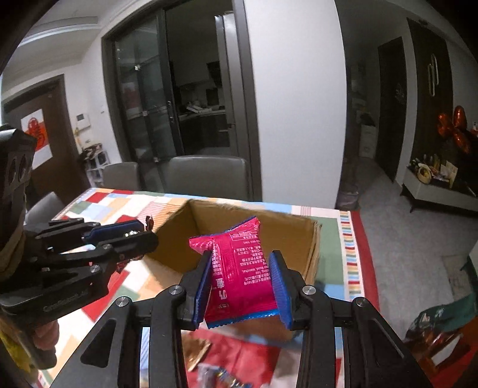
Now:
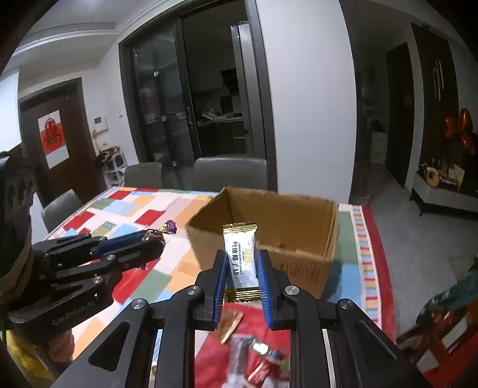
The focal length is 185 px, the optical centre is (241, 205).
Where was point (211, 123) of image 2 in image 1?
[195, 116]
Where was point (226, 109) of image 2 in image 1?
[212, 102]
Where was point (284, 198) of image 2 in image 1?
[256, 214]
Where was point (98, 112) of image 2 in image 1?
[80, 108]
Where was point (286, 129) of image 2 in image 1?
[270, 123]
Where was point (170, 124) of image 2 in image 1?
[151, 119]
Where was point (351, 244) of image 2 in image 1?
[336, 259]
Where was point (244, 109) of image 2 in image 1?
[227, 103]
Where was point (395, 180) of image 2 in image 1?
[385, 174]
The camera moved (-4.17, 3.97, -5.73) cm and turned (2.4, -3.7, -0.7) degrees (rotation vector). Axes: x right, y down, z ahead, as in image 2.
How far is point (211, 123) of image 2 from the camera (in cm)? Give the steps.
Match in image 1: (195, 116)
Lens distortion: too large to triangulate
Depth by eye: about 321.2 cm
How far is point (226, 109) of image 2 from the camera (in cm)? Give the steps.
Match in image 1: (212, 102)
Lens distortion: too large to triangulate
Depth by eye: about 359.5 cm
